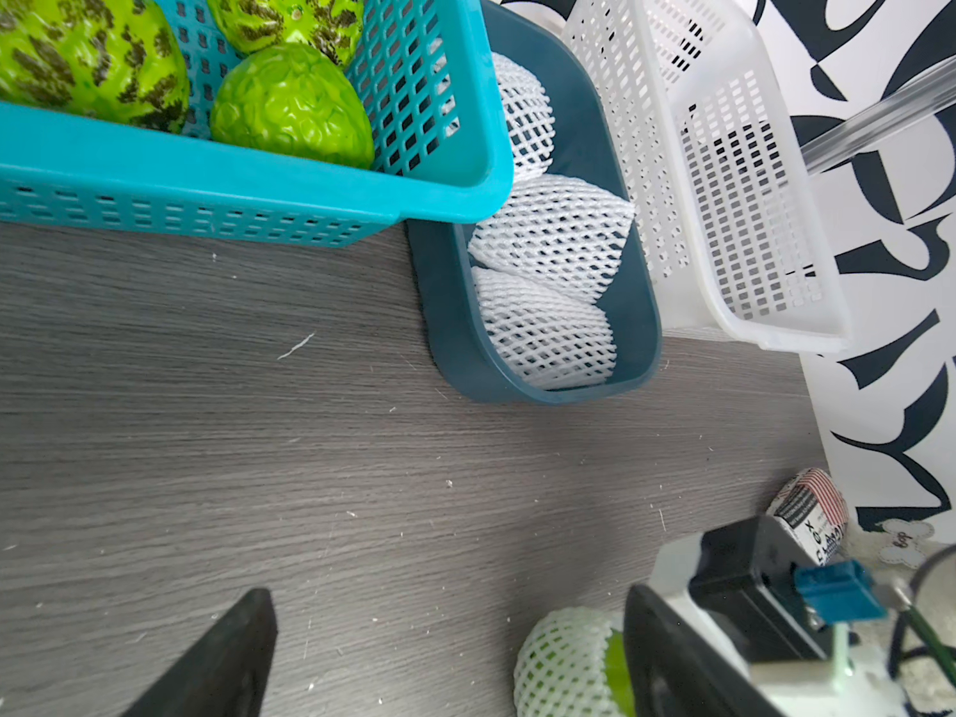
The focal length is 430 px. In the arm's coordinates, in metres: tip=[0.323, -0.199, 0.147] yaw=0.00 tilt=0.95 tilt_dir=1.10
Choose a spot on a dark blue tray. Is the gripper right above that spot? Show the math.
Dark blue tray: pixel (454, 346)
Going straight down, the gripper lands at: (291, 572)
Offset right in the image ≈ 0.065 m
Offset up in the image ≈ 0.106 m
Image right, in the arm's axes = (cos(yaw), sin(yaw)) = (cos(0.00), sin(0.00)) = (1.000, 0.000)
Image up, in the arm's axes = (-sin(yaw), cos(yaw)) = (0.000, 1.000)
Move = offset right · image right + offset up · image up = 0.065 · (1.000, 0.000) + 0.106 · (0.000, 1.000) = (0.065, 0.106) m
New position = tip + move = (0.323, -0.199) + (0.065, 0.106) = (0.388, -0.093) m
Distance to move = √(0.065² + 0.106²) = 0.124 m
Lined up (within 0.02 m)? 0.124 ≥ 0.02, so no
